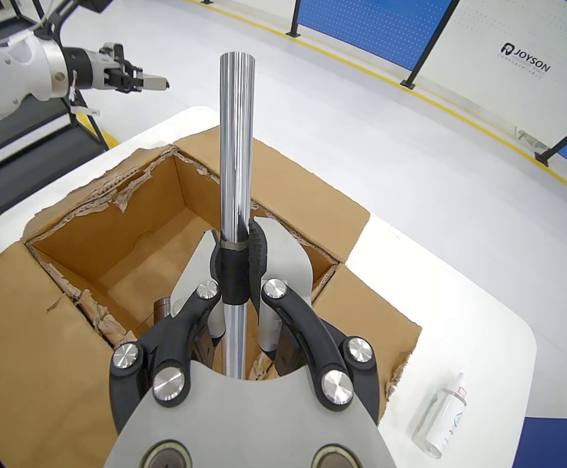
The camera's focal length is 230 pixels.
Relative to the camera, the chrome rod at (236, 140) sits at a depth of 4.2 inches.
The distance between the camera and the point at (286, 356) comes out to 3.3 inches.
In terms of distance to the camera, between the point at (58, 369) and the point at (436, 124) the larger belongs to the point at (436, 124).
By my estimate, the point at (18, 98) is 9.5 inches from the camera.
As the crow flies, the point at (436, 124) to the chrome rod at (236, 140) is 103.1 inches.
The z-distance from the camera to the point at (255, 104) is 70.8 inches.
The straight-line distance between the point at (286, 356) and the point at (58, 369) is 9.0 inches.
